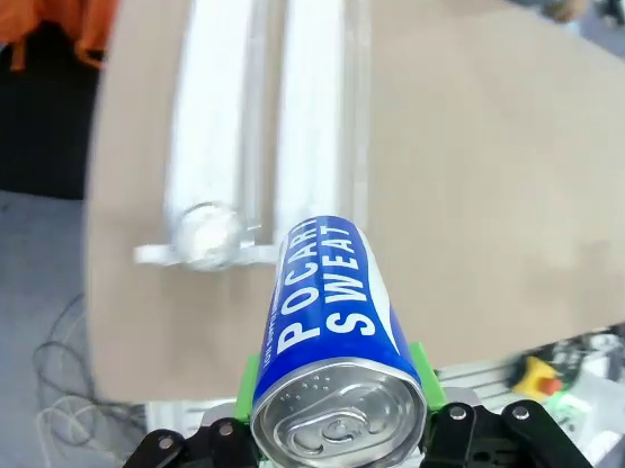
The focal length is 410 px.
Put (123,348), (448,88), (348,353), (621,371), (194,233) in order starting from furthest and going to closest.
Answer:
(621,371)
(448,88)
(123,348)
(194,233)
(348,353)

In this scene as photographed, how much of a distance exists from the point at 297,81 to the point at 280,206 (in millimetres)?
152

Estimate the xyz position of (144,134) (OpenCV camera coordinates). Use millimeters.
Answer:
(-184, -111, 413)

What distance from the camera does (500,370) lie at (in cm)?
74.3

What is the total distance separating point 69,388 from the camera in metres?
1.147

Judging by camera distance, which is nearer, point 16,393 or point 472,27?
point 472,27

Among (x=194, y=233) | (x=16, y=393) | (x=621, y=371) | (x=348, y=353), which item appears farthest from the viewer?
(x=621, y=371)

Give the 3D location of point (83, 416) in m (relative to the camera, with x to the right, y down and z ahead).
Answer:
(-0.798, 0.617, 1.154)

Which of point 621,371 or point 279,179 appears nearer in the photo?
point 279,179

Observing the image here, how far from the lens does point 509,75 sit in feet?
1.874

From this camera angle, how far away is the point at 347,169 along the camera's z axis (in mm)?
485

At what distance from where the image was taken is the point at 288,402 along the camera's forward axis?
109 mm

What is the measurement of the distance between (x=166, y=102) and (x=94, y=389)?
3.822 ft

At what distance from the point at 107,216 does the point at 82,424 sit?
1.164m

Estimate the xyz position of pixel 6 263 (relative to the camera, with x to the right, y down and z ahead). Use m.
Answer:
(-1.041, 0.084, 1.107)

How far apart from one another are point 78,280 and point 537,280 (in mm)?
1294

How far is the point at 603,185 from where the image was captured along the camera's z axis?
65.1 centimetres

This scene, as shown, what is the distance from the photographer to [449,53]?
534 mm

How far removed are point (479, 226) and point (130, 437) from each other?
130.3 cm

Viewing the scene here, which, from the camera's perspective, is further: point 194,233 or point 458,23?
point 458,23

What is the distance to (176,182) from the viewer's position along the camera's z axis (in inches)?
16.48

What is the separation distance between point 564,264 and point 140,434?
1.361 metres

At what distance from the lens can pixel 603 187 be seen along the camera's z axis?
2.137 ft
